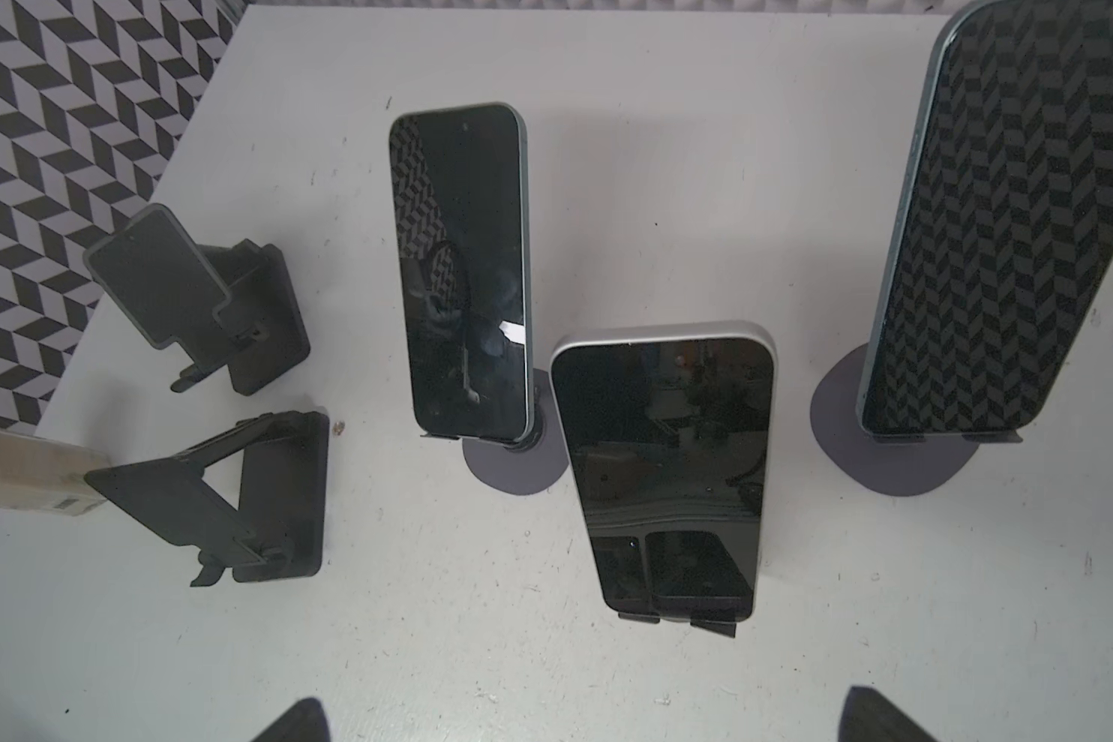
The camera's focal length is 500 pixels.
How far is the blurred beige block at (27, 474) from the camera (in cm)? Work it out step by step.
True span ≈ 5.3 cm
Edge pixels: (21, 510), (34, 437)
Apparent span = √((34 - 21)² + (510 - 437)²) = 74 px
Distance from the camera = focal length · true span / apparent span = 500 · 5.3 / 74 = 35.8 cm
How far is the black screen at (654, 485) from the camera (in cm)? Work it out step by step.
True span ≈ 6.5 cm
Edge pixels: (577, 485), (763, 485)
Apparent span = 763 - 577 = 186 px
Distance from the camera = focal length · true span / apparent span = 500 · 6.5 / 186 = 17.5 cm
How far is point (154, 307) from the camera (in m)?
0.333
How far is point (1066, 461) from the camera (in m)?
0.259
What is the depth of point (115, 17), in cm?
48.3
